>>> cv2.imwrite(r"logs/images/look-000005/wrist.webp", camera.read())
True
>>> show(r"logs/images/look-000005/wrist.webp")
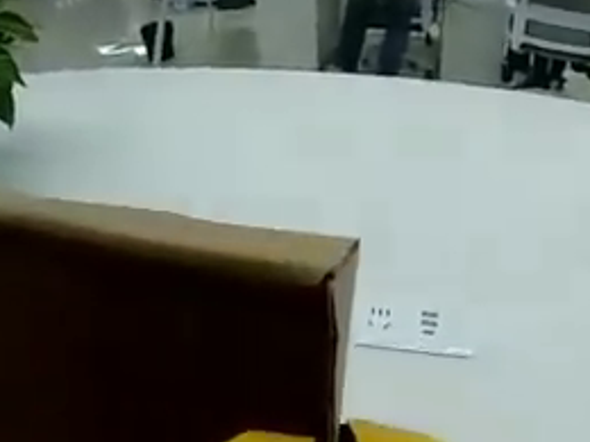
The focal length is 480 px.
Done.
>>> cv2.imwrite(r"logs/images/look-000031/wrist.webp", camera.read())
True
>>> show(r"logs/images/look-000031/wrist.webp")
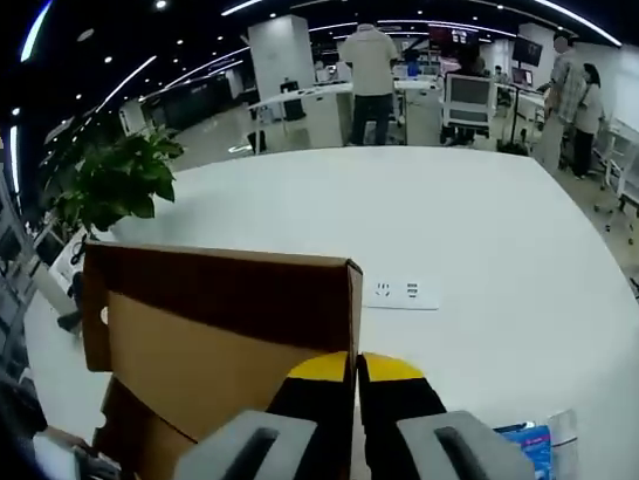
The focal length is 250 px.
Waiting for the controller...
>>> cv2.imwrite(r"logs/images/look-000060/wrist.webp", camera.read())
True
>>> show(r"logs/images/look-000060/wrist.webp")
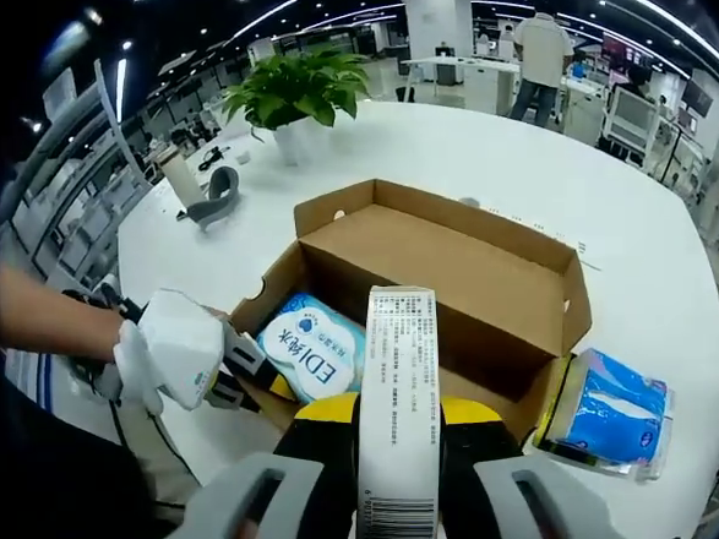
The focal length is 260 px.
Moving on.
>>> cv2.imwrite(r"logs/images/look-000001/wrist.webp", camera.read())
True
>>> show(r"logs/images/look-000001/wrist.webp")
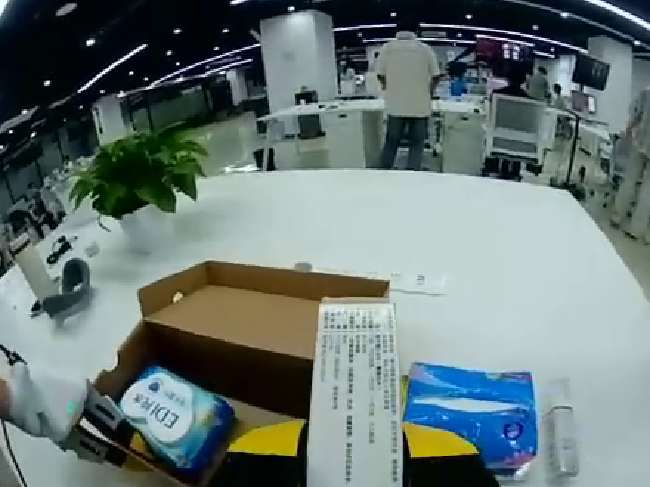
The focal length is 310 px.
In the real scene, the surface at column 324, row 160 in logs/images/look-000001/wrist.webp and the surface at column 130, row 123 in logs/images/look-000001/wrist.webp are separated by 163 inches, point to point.
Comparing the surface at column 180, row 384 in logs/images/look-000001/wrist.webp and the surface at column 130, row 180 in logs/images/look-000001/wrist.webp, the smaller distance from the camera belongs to the surface at column 180, row 384 in logs/images/look-000001/wrist.webp.
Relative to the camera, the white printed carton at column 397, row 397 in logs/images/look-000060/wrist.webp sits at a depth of 3 inches.
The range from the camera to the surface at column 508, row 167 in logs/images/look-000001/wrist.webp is 95 inches.
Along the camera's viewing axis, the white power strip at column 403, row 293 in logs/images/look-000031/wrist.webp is 13 inches out.
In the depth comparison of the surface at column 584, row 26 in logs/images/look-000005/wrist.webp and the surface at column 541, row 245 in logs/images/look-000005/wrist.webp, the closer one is the surface at column 541, row 245 in logs/images/look-000005/wrist.webp.
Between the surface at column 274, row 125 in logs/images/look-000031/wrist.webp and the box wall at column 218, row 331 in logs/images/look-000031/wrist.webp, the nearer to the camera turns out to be the box wall at column 218, row 331 in logs/images/look-000031/wrist.webp.
